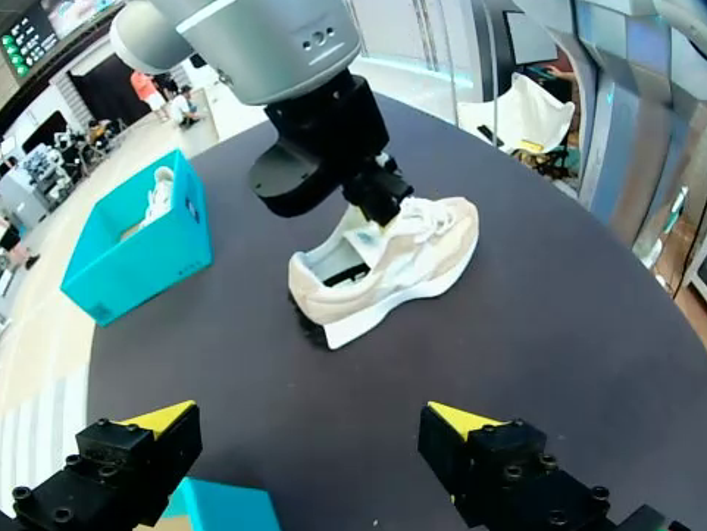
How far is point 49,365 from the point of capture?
4.892 feet

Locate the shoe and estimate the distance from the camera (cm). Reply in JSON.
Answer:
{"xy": [403, 258], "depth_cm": 34.5}

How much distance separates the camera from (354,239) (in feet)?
1.157

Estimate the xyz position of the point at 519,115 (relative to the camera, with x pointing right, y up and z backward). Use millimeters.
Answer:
(917, 812, -1367)

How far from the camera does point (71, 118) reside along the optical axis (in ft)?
14.909

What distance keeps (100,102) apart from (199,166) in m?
7.730

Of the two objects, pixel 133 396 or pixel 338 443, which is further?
pixel 133 396

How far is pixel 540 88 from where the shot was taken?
3.912 ft

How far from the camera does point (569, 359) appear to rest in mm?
302

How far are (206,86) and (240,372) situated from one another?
7788 mm

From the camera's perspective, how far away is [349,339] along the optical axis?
374 mm

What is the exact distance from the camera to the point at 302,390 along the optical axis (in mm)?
348

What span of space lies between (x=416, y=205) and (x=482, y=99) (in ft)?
6.283

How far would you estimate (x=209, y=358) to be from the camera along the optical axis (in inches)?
15.77

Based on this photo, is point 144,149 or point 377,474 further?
point 144,149

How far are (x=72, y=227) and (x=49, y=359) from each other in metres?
2.740

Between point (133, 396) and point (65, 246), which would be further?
point (65, 246)

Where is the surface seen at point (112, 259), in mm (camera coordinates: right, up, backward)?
(-416, 19, -424)
